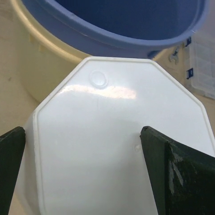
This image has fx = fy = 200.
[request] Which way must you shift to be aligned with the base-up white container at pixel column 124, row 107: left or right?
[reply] right
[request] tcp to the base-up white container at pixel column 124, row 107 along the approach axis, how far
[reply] about 0.7 inches
